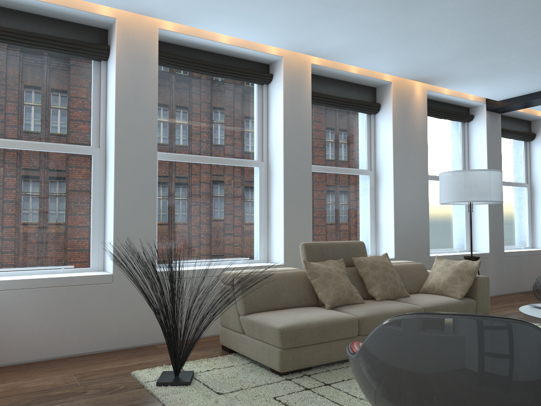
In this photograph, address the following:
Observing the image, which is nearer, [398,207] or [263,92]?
[263,92]

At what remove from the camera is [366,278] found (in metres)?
4.49

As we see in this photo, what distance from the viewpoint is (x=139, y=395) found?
3.06 m

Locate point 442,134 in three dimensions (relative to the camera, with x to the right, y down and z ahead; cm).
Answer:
(270, -108, 732)

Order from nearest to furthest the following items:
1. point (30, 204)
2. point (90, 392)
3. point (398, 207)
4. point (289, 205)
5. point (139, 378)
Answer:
point (90, 392) < point (139, 378) < point (30, 204) < point (289, 205) < point (398, 207)

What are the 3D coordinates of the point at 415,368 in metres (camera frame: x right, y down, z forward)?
(0.46, 0.52, 1.48)

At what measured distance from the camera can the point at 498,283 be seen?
289 inches

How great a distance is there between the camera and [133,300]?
4.27 metres

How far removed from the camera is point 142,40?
174 inches

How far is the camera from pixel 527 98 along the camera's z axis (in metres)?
6.79

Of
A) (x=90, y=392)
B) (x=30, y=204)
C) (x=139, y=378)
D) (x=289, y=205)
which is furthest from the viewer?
(x=289, y=205)

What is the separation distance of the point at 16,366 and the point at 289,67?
155 inches

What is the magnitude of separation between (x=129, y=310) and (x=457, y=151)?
5.66 meters

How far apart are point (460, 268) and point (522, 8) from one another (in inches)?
97.2

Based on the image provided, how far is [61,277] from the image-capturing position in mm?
3949

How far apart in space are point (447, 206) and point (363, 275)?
3376 mm

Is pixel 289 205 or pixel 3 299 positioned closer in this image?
pixel 3 299

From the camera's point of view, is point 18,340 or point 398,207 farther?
point 398,207

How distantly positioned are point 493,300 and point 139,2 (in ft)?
20.0

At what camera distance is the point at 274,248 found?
17.5ft

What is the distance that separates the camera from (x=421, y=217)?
21.0 ft

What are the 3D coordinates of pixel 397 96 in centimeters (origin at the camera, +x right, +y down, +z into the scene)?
(170, -142, 626)

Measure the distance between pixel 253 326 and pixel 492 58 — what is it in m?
4.09
